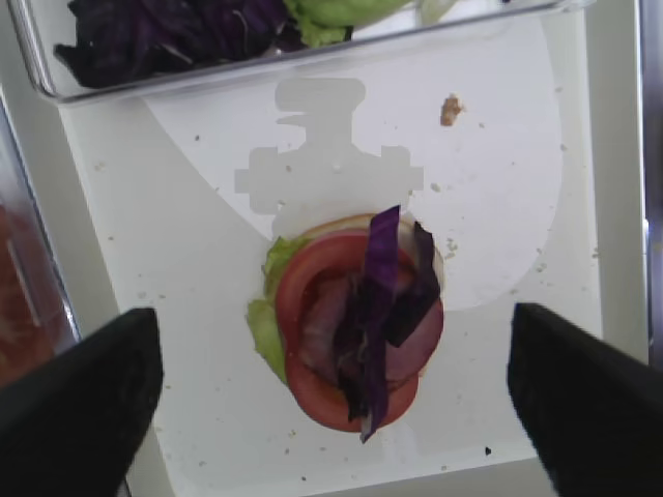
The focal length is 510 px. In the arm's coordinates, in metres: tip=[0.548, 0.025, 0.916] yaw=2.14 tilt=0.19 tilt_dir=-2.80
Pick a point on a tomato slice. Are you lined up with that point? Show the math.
Tomato slice: pixel (337, 253)
Where the gripper would land: (323, 248)
Gap right in the image ~ 0.006 m
Gap up in the image ~ -0.002 m
Image right, in the arm's axes = (cos(yaw), sin(yaw)) = (cos(2.14), sin(2.14)) = (-0.539, 0.842)
Image up, in the arm's axes = (-sin(yaw), cos(yaw)) = (-0.842, -0.539)
Move = gap right * image right + gap up * image up = 0.006 * (-0.539, 0.842) + (-0.002) * (-0.842, -0.539) = (-0.002, 0.006) m
Goal = tip + move = (0.548, 0.025) + (-0.002, 0.006) = (0.546, 0.031) m
Distance to move = sqrt((-0.002)**2 + 0.006**2) = 0.006 m
Lined up (within 0.02 m)? 0.006 < 0.02, so yes
